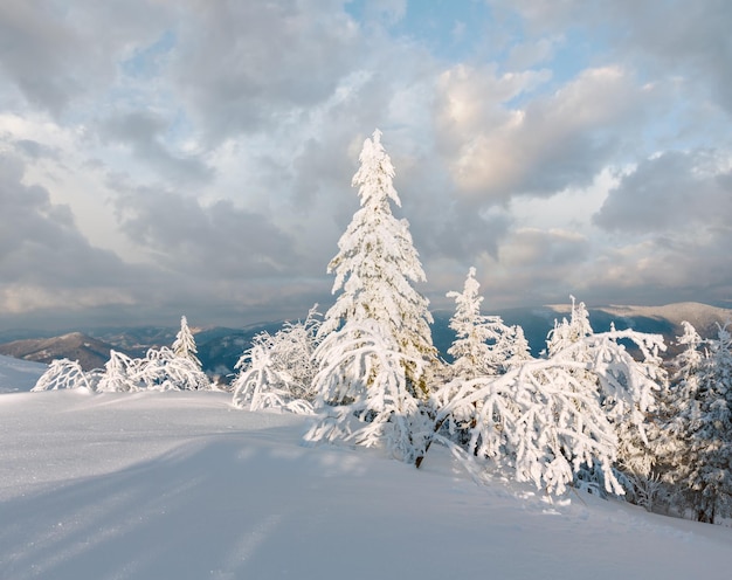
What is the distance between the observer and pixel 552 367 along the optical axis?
26.1 feet

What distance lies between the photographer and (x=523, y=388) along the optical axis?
670 cm

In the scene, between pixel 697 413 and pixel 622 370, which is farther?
pixel 697 413

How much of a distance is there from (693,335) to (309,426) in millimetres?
26800

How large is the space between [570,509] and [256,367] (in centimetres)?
888

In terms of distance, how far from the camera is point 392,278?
50.7ft

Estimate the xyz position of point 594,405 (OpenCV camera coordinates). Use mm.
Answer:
(3844, 1937, 6930)

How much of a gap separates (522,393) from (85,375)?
15.9 meters

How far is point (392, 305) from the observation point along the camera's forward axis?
14.9 m

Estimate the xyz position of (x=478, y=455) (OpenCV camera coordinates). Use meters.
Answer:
(2.01, 2.94, 7.32)

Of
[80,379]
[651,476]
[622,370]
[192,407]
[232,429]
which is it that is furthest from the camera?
[651,476]

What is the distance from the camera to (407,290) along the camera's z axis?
50.3ft

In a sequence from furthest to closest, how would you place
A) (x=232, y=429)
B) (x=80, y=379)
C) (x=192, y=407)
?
(x=80, y=379) → (x=192, y=407) → (x=232, y=429)

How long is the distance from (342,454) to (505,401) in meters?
3.30

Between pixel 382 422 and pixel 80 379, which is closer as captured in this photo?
pixel 382 422

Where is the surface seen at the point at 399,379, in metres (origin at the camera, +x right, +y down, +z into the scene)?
(0.69, 1.86, 8.56)

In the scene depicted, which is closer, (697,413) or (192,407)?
(192,407)

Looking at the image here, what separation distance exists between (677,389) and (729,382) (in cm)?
281

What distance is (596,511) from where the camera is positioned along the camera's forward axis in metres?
6.50

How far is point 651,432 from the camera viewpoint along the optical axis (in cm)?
2736

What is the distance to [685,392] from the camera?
25422 millimetres

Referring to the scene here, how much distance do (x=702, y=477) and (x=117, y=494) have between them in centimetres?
3111

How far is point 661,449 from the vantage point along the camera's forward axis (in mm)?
26094
